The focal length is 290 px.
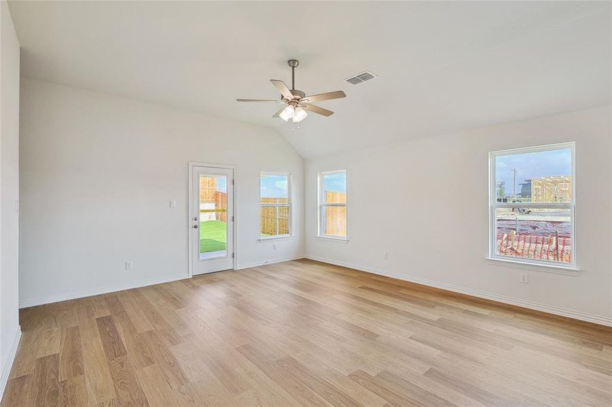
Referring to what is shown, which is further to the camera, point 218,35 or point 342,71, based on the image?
point 342,71

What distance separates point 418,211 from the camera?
16.0ft

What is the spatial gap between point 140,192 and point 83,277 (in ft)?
4.75

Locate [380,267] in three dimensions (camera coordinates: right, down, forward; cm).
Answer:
(139, 120, 542)

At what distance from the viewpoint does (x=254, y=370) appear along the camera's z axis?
7.79 ft

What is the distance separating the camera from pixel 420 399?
2.01 meters

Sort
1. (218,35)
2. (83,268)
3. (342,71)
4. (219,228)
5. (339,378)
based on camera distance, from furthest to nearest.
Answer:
1. (219,228)
2. (83,268)
3. (342,71)
4. (218,35)
5. (339,378)

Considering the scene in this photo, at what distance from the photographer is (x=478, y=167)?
4.19 metres

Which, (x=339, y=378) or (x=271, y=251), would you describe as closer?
(x=339, y=378)

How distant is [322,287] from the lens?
4.65m

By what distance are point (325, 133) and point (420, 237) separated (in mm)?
2622

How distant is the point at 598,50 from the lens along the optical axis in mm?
2668

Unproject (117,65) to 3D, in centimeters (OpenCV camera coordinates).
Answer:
(-221, -162, 339)

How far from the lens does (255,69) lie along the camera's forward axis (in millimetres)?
3418

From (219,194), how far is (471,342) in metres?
4.55

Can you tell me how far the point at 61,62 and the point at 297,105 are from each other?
9.24ft

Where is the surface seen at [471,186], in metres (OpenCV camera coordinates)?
(2.44, -0.25, 4.26)

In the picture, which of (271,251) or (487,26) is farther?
(271,251)

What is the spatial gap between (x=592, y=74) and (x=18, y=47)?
19.1 feet

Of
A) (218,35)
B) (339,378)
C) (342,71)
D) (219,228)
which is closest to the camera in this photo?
(339,378)

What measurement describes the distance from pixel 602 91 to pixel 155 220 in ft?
20.0

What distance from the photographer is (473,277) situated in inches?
166

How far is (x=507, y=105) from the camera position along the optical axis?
360cm
